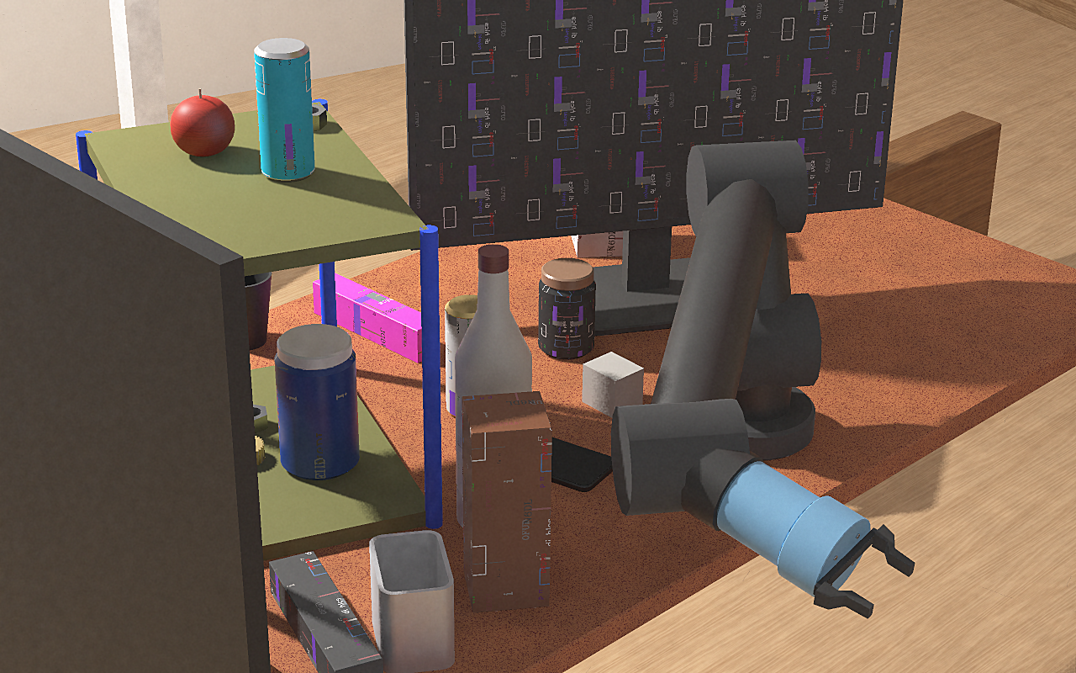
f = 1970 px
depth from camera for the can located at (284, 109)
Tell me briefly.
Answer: It's about 6.3ft away.
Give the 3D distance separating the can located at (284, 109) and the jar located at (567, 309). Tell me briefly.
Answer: Close to 1.7ft.
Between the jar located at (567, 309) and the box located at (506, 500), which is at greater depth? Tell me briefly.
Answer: The farther one is the jar.
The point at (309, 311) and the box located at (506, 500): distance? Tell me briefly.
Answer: It comes to 2.2ft.
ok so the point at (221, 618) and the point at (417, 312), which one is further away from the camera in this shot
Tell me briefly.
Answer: It would be the point at (417, 312).
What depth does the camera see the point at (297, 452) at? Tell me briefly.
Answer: It's roughly 6.7ft from the lens.
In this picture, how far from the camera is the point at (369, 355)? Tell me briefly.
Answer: It's about 7.6ft away.
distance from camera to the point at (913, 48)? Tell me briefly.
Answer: That's 19.0ft.
